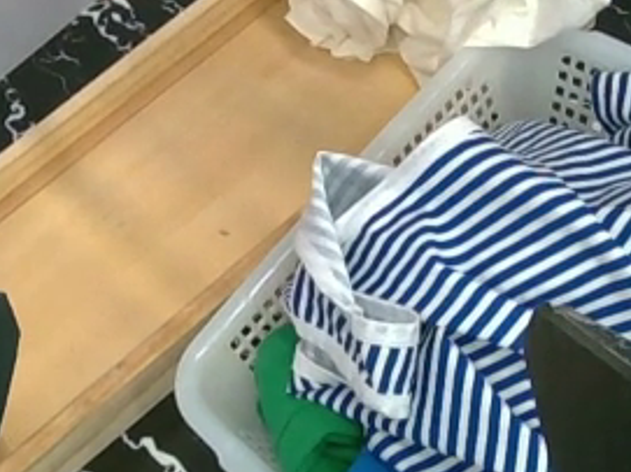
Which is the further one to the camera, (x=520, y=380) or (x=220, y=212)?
(x=220, y=212)

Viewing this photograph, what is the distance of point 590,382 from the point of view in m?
0.121

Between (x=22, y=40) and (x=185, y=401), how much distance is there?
0.454 metres

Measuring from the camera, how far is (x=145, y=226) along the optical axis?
706 millimetres

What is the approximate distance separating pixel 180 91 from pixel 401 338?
15.78 inches

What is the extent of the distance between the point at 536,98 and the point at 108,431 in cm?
37.5

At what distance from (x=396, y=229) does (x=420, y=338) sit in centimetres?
5.8

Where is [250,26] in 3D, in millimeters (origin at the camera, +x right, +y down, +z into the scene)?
(-57, -182, 781)

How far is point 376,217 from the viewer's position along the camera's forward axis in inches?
19.10

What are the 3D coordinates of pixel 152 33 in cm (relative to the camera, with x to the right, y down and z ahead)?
(-14.9, -18.4, 81.5)

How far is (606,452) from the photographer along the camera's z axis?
0.377 ft

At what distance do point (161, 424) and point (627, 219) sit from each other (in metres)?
0.353

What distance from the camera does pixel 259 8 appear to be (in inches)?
30.61

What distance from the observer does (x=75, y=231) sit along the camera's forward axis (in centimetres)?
71.8

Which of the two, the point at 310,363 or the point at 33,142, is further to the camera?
the point at 33,142

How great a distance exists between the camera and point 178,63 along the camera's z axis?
762 millimetres

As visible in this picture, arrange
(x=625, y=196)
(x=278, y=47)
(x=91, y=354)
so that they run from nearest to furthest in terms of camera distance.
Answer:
(x=625, y=196)
(x=91, y=354)
(x=278, y=47)

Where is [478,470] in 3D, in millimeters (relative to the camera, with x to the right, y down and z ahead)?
(80, 116, 457)

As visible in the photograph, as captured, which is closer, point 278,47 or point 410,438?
point 410,438

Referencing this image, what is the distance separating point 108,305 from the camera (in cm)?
68.0

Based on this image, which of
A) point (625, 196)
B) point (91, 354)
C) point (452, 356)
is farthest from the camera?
point (91, 354)

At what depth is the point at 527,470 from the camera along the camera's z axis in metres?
0.425

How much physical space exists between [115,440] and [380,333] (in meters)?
0.279
